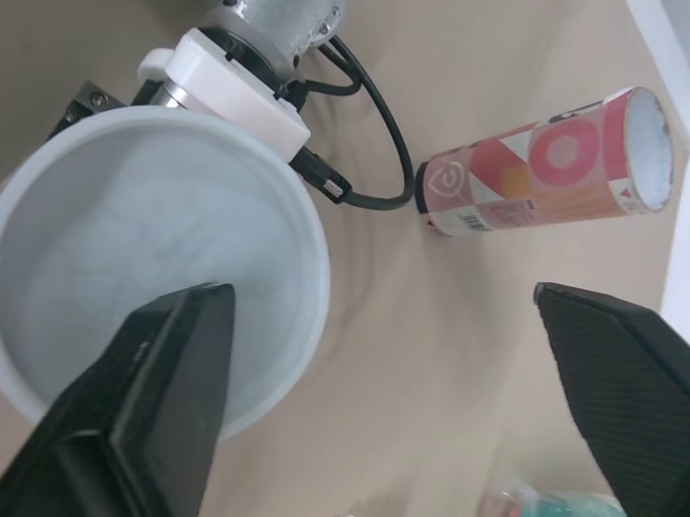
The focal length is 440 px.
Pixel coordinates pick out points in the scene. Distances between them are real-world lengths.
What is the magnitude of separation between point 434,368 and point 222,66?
0.263 meters

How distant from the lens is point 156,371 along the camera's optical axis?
6.0 centimetres

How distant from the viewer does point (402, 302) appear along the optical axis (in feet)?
1.017

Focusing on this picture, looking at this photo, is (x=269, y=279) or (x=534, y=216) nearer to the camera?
(x=269, y=279)

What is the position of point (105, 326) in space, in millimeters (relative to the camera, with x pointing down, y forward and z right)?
(14, 92, -51)

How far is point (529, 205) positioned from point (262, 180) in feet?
0.683

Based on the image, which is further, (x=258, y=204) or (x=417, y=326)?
(x=417, y=326)

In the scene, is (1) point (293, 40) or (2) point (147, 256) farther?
(1) point (293, 40)

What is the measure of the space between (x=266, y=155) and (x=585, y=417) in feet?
0.272

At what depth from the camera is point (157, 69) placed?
15.5cm

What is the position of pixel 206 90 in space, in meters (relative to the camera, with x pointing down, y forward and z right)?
(-0.051, 0.131, -0.042)

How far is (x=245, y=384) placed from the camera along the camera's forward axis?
97 mm

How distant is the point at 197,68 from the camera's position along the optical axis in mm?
128

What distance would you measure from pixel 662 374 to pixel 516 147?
0.717 feet

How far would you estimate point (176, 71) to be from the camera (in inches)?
5.05

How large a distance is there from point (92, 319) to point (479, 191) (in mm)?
242

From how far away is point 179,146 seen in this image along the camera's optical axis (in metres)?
0.090

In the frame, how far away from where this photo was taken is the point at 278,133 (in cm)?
14.1

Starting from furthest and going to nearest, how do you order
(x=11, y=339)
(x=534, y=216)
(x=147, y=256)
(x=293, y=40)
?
(x=534, y=216) → (x=293, y=40) → (x=147, y=256) → (x=11, y=339)

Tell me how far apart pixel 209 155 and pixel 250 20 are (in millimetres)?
122

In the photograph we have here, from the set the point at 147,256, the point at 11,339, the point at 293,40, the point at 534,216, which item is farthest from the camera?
the point at 534,216

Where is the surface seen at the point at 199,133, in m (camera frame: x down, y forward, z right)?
(-0.025, 0.088, -0.029)

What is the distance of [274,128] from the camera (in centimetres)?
13.9
